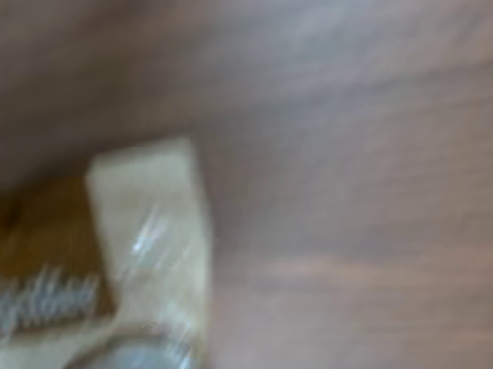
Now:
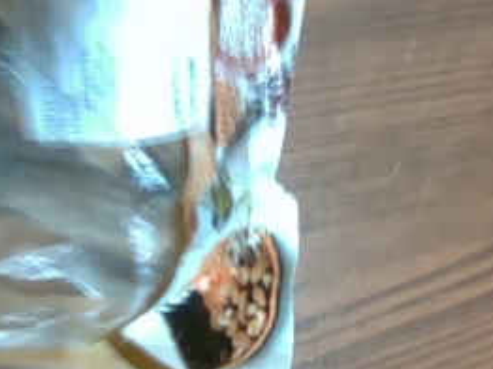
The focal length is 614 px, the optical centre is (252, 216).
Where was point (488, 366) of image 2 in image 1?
out of view
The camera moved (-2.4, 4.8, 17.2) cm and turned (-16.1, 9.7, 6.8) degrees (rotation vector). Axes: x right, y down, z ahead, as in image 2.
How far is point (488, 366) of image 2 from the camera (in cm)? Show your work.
In image 1: out of view, so can't triangulate
Depth by eye ≈ 26.4 cm
